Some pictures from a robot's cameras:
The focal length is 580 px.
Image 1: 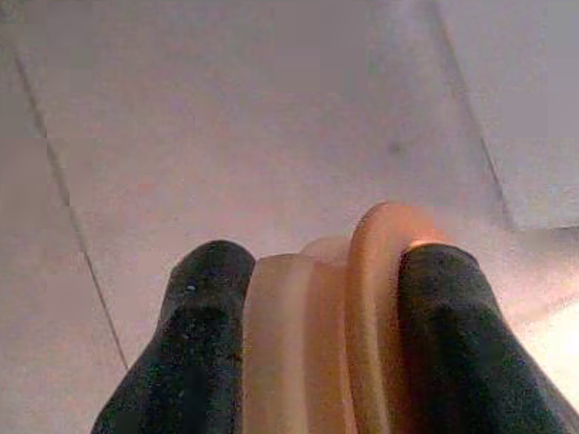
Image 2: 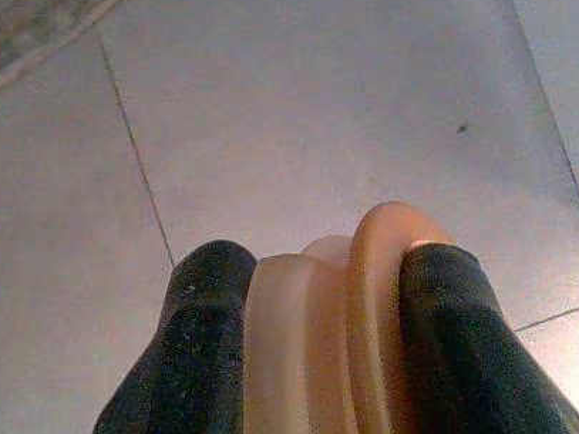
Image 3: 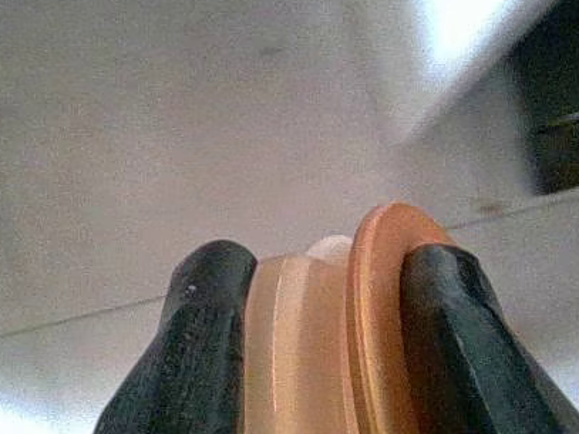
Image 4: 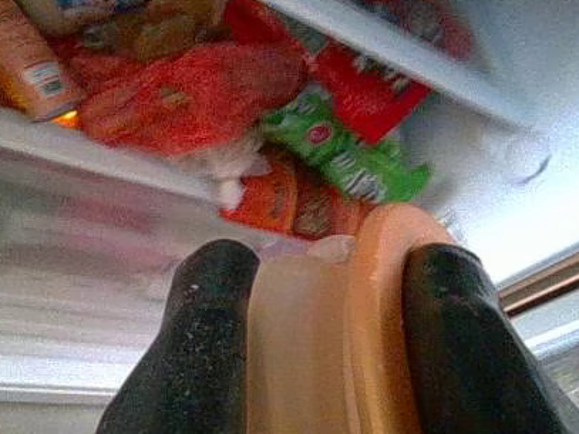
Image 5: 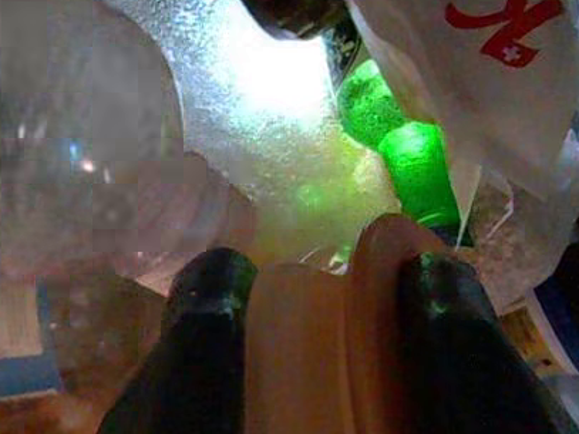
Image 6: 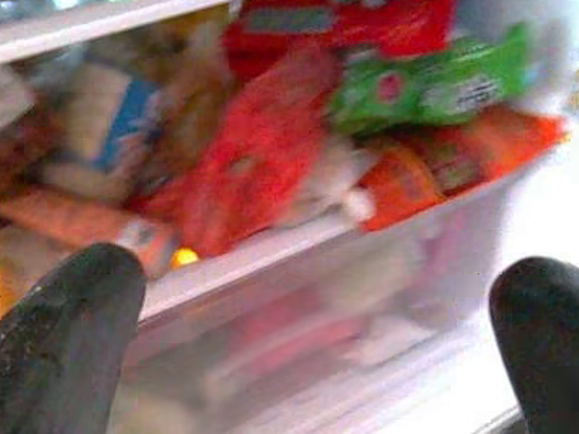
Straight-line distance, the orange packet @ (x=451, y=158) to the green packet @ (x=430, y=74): 3.0 inches.
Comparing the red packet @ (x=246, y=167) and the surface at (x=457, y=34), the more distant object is the surface at (x=457, y=34).
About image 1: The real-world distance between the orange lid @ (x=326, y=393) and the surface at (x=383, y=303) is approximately 0.6 inches.
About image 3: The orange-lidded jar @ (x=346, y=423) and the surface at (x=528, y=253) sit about 23.8 inches from each other.
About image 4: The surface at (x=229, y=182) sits 20.3 inches from the camera.
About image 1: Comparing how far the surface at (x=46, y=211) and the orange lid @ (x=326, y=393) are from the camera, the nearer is the orange lid @ (x=326, y=393).
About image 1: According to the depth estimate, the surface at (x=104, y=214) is 25.7 inches from the camera.
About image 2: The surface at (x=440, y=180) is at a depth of 27.1 inches.
